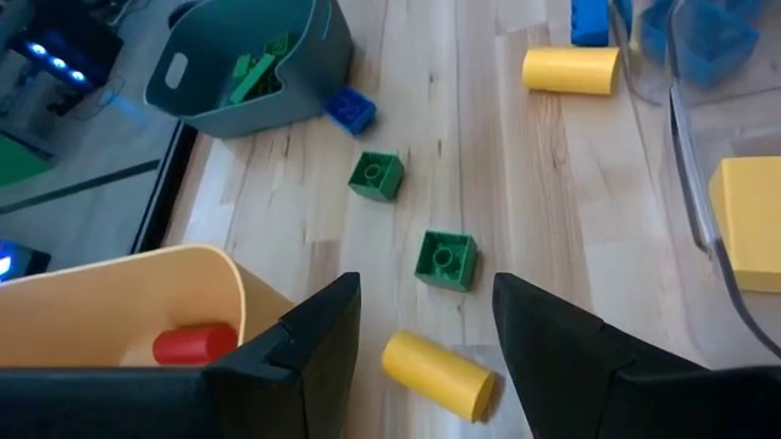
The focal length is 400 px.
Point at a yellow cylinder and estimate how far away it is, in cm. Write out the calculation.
Pixel: (436, 373)
Edge pixels: (385, 346), (498, 405)
Size in pixels = sqrt((498 - 385)**2 + (405 - 346)**2) = 127 px
Physical size ~ 7.3 cm
Depth = focal length * physical size / size in pixels = 400 * 7.3 / 127 = 23.0 cm
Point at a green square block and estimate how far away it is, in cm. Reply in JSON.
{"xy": [446, 259], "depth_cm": 26.4}
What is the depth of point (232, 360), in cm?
6.1
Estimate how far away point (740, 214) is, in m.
0.189
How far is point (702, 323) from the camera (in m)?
0.202
